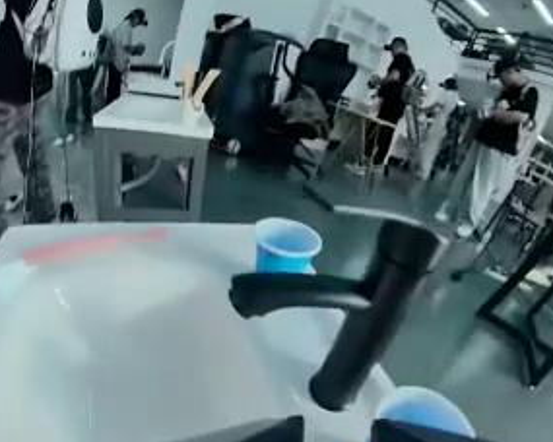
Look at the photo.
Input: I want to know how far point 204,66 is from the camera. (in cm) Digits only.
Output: 257.3
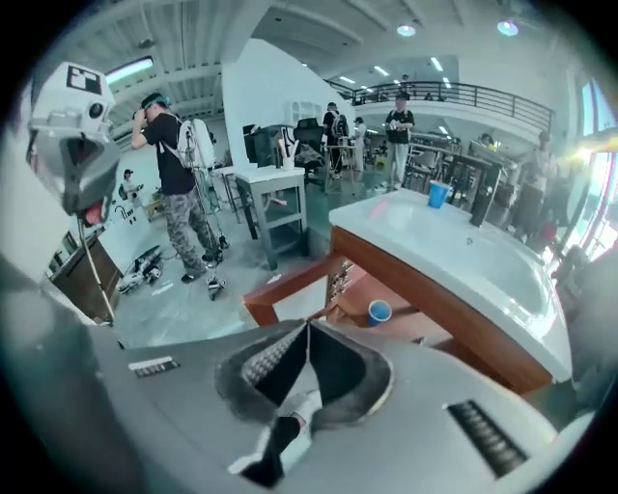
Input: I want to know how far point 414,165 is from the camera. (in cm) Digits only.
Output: 227.3
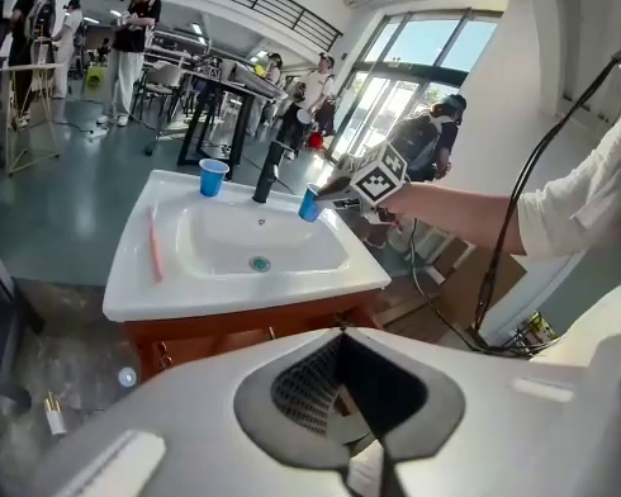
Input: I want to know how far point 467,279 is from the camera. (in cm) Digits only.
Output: 174.3
